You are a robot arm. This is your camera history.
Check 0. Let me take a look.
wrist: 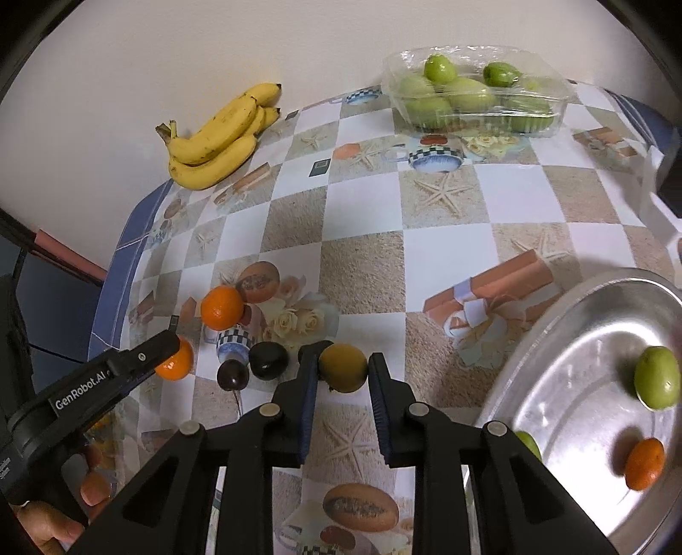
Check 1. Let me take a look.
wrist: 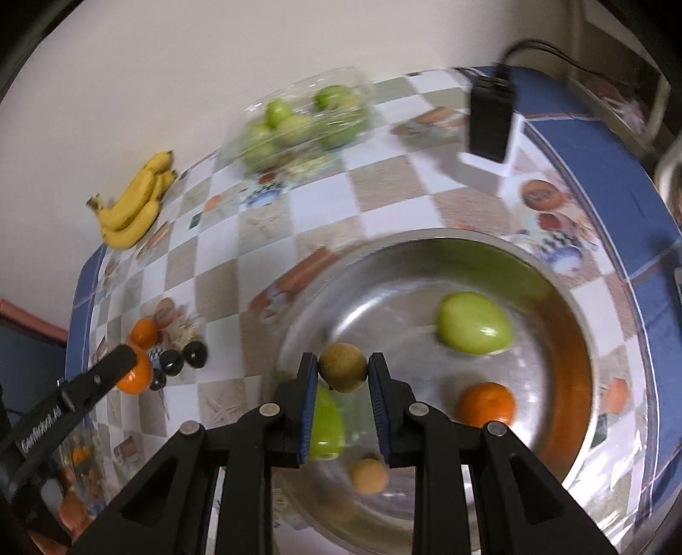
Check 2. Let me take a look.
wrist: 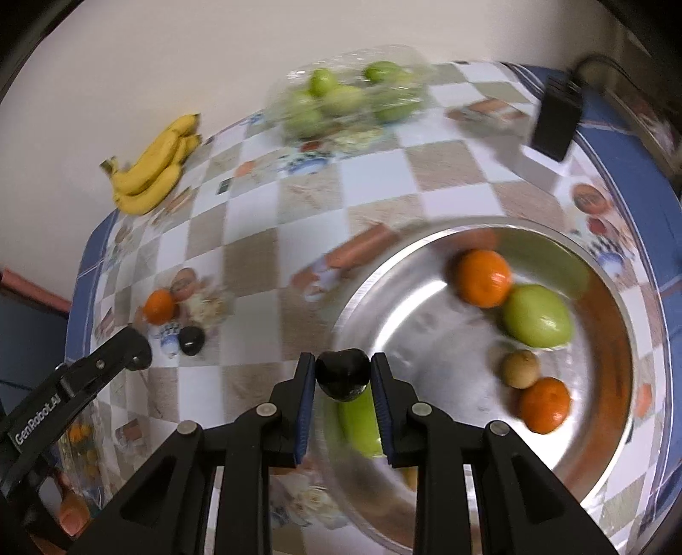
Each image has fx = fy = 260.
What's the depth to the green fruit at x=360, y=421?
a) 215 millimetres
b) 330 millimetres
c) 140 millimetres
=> c
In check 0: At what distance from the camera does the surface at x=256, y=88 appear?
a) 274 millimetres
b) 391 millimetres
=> a
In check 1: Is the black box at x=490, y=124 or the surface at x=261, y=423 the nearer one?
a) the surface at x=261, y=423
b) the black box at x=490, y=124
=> a
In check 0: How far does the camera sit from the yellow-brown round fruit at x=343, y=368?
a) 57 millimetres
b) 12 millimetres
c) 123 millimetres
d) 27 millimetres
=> c
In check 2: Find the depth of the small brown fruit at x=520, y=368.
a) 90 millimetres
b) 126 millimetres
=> b
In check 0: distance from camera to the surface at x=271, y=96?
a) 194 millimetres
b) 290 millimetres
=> b
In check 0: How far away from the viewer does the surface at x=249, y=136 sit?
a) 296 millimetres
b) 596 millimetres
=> a
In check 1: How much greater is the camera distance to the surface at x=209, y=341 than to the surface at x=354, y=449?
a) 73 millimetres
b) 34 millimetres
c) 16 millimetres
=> a
